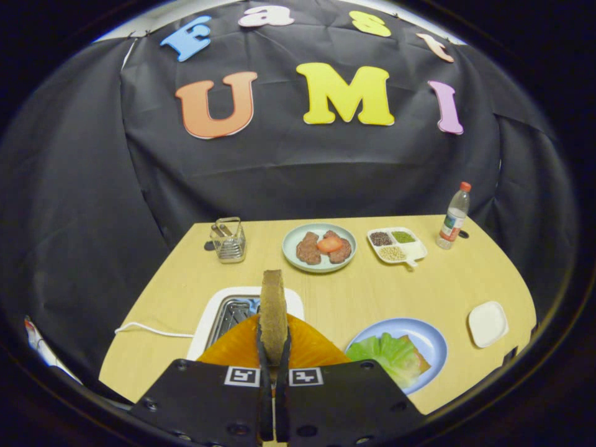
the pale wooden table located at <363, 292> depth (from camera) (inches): 15.9
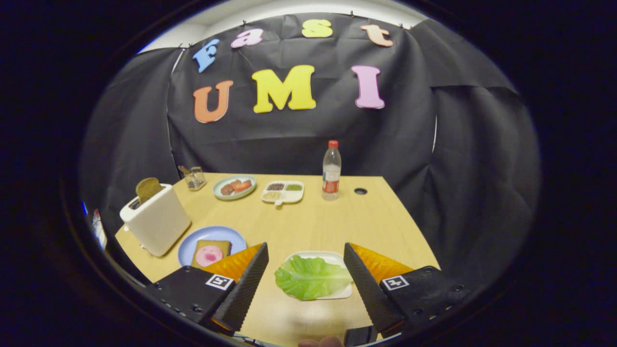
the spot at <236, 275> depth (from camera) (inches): 2.9
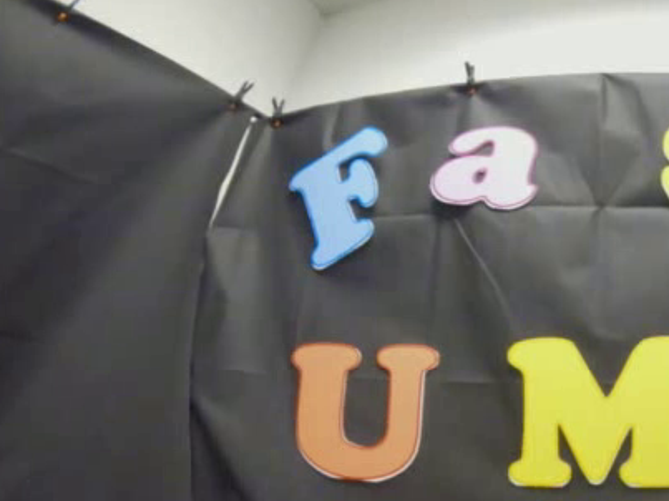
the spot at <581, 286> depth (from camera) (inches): 35.2
